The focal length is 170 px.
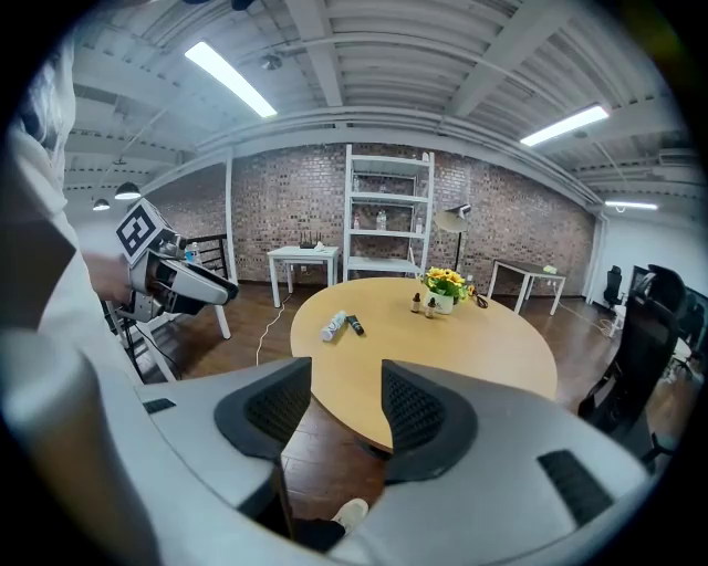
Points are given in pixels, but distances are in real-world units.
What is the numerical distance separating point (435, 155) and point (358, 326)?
2.874 meters

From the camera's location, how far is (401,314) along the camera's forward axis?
2.087 feet

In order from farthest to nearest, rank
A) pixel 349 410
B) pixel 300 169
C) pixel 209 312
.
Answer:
pixel 300 169 > pixel 209 312 > pixel 349 410

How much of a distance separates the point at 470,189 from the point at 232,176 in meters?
4.091

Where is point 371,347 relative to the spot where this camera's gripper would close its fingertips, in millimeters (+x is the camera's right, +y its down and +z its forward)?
(66, 150, 343)

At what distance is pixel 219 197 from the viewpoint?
8.204 feet

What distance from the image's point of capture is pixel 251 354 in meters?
1.303

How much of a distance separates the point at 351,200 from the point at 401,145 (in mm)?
1226

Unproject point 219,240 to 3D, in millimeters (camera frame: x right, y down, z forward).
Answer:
(-2344, -645, 2510)

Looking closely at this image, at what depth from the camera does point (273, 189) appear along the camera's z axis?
2.430 meters

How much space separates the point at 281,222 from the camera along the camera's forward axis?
2569 millimetres

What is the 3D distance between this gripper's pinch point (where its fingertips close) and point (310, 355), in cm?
35.6

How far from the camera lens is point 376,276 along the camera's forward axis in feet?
8.736

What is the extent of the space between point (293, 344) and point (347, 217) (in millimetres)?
1630

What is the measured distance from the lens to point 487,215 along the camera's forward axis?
2227 mm

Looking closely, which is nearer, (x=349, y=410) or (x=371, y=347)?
(x=349, y=410)

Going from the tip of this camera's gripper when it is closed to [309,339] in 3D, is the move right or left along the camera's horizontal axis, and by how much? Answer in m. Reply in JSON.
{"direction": "left", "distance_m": 0.116}

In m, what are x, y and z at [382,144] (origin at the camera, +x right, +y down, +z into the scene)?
(0.481, -1.999, 2.111)

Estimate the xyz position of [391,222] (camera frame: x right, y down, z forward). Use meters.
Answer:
(0.618, -0.818, 2.433)

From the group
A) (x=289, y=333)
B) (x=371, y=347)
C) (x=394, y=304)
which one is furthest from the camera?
(x=289, y=333)

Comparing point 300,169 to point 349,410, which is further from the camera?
point 300,169

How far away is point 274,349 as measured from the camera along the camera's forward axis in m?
1.404

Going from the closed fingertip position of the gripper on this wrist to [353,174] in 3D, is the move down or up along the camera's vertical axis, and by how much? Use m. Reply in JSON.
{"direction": "up", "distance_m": 1.497}

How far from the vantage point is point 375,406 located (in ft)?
0.905

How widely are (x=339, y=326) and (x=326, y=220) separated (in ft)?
7.446

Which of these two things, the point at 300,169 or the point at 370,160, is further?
the point at 300,169

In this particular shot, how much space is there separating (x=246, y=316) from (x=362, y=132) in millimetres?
3115
